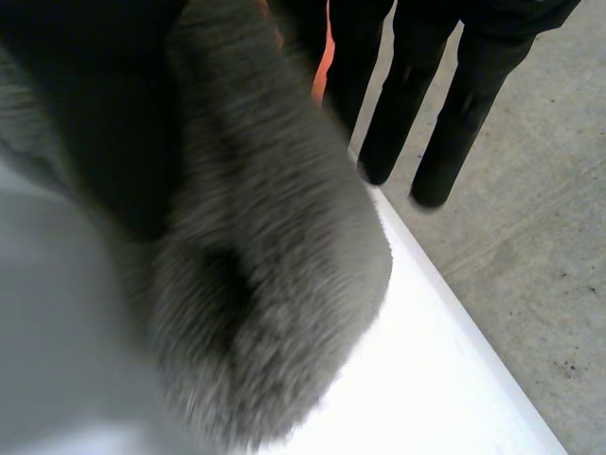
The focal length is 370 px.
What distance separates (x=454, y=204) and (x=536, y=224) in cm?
13.1

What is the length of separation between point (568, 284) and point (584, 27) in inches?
16.69

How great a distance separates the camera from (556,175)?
59.5 centimetres

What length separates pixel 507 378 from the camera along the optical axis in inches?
20.74

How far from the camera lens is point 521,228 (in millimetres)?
608

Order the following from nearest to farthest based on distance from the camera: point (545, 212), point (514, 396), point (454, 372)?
point (454, 372) → point (514, 396) → point (545, 212)

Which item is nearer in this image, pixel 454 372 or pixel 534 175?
pixel 454 372

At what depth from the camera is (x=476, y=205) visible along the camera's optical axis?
2.138 feet

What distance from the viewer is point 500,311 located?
1.977 feet

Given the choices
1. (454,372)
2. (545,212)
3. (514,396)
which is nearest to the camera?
(454,372)

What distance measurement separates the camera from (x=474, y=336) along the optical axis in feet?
1.733

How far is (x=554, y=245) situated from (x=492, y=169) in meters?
0.158

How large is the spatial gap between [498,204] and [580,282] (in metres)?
0.167

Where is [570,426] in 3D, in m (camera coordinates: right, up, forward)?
(0.388, -0.288, 0.529)

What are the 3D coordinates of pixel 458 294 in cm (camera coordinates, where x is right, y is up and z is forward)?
(27.4, -12.0, 64.1)

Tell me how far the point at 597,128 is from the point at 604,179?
84mm

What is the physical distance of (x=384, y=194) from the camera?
0.747 meters

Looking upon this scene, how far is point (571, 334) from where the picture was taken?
0.548 metres

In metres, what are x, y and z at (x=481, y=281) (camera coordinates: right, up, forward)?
(0.307, -0.095, 0.626)

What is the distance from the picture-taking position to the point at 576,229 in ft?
1.863

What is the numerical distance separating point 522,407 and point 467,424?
0.894 ft

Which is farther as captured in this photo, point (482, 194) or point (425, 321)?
point (482, 194)
